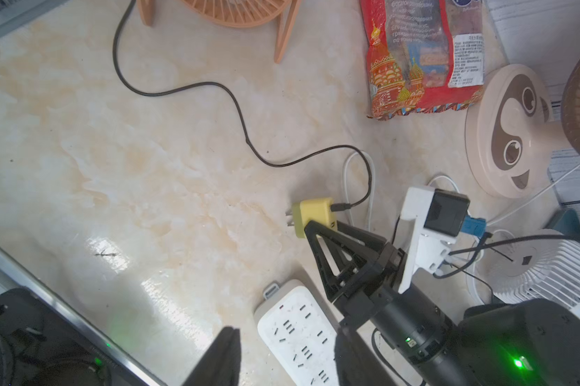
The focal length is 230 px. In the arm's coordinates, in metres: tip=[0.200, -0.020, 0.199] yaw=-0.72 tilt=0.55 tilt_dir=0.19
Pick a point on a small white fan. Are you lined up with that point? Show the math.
Small white fan: at (539, 279)
Where the gripper would land: (220, 233)
Error right in the picture ~ 0.424 m
Error up in the picture ~ -0.072 m
Picture right, in the arm's axes = (cos(yaw), sin(yaw)) = (cos(-0.72), sin(-0.72)) = (0.752, -0.659)
Picture up, in the arm's axes = (-sin(yaw), cos(yaw)) = (0.659, 0.752)
Move = error right * picture right + error up * picture up = 0.424 * (0.752, -0.659) + (-0.072) * (0.659, 0.752) = (0.271, -0.334) m
Goal = tip + move = (0.200, -0.020) + (0.271, -0.334) = (0.471, -0.354) m
Distance to move = sqrt(0.271**2 + (-0.334)**2) = 0.430 m
Lined up (within 0.02 m)? 0.430 >= 0.02, so no
